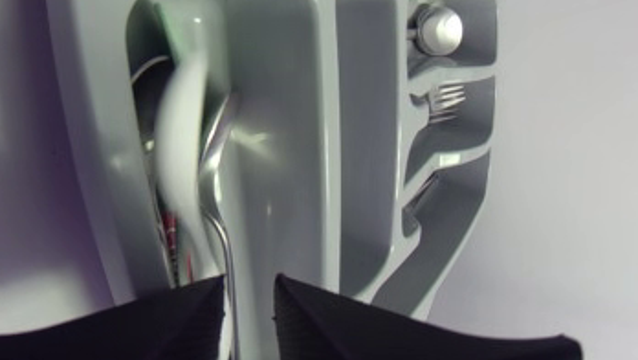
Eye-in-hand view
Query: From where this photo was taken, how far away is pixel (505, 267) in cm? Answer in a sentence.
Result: Measured from the camera, pixel (505, 267) is 67.4 cm away.
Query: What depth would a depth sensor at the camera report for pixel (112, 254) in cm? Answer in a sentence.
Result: The camera sees pixel (112, 254) at a depth of 8.0 cm.
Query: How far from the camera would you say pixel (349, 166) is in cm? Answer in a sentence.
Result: Looking through the camera, pixel (349, 166) is about 17.8 cm away.
